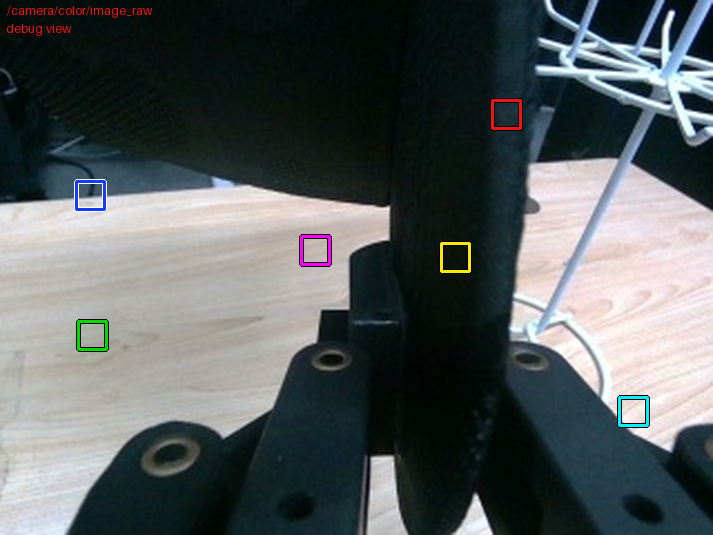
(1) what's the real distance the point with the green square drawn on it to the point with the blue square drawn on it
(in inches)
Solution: I get 53.1 inches.
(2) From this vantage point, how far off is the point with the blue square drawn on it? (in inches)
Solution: The camera is 58.2 inches from the point with the blue square drawn on it.
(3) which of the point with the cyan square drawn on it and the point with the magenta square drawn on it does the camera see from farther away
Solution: The point with the magenta square drawn on it is more distant.
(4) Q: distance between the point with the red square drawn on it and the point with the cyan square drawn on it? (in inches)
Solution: About 13.7 inches, straight-line.
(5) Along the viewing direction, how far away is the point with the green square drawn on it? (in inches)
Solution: It's 12.6 inches away.
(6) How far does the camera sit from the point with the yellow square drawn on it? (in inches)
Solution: It's about 2.2 inches away.
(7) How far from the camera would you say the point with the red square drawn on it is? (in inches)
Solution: About 1.9 inches.
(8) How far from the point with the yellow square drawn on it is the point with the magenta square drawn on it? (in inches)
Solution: Straight line: 14.6 inches.
